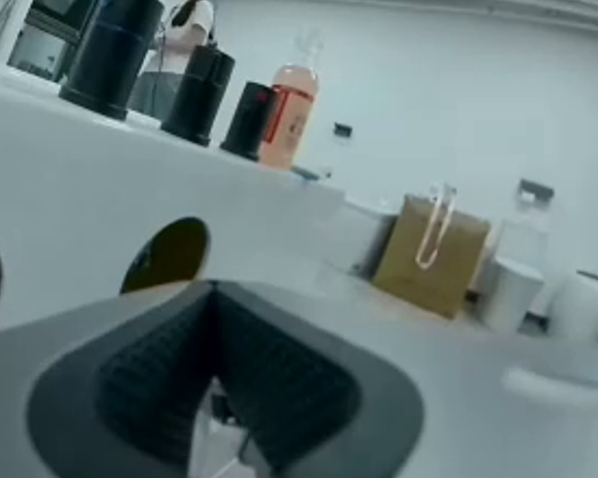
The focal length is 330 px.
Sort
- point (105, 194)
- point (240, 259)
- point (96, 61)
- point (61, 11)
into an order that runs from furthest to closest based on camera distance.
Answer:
point (61, 11)
point (240, 259)
point (105, 194)
point (96, 61)

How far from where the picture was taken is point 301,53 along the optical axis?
0.39 m

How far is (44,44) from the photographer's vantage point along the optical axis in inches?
78.91

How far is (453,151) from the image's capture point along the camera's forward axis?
8.804 feet

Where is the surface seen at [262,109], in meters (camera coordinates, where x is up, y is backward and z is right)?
(0.133, -0.326, -0.035)

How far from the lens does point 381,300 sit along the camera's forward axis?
2041mm

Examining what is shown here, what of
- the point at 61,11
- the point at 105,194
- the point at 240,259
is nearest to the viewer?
the point at 105,194

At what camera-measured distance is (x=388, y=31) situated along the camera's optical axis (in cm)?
271.0

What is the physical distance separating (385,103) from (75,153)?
9.982 feet

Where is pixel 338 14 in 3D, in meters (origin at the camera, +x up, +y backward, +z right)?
(2.184, -2.837, 0.517)

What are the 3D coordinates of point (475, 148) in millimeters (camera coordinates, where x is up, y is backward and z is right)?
(639, -2622, 1464)

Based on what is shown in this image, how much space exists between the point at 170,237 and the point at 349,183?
9.270 feet

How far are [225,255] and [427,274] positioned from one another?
6.373ft

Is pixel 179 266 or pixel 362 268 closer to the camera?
pixel 179 266

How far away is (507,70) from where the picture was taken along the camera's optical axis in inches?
96.12

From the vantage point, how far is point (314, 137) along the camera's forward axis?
3.05 m

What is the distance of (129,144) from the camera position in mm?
165

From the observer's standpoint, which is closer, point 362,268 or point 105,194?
point 105,194

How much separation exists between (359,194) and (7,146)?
296.5 cm

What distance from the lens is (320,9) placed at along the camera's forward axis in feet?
9.47

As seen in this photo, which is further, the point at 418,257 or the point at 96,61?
the point at 418,257

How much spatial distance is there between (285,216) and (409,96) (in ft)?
9.05

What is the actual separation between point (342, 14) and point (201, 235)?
133.72 inches
